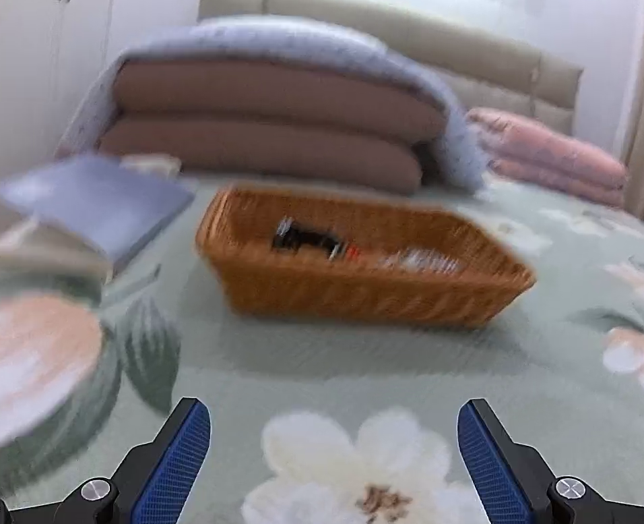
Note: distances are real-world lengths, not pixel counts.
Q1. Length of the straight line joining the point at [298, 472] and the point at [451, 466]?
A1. The point at [451, 466] lies at a distance from the point at [298, 472] of about 0.091m.

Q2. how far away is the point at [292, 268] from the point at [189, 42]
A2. Taking depth into account, the point at [189, 42] and the point at [292, 268] are 0.570m apart.

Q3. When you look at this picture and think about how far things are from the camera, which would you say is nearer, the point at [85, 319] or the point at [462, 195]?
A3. Between the point at [85, 319] and the point at [462, 195], the lens is nearest to the point at [85, 319].

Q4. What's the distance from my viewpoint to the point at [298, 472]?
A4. Looking through the camera, the point at [298, 472] is about 0.201m away.

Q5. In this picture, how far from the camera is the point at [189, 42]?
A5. In this image, the depth of the point at [189, 42] is roughly 0.637m.

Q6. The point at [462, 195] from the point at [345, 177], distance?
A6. Straight-line distance, the point at [462, 195] to the point at [345, 177]: 0.305m.

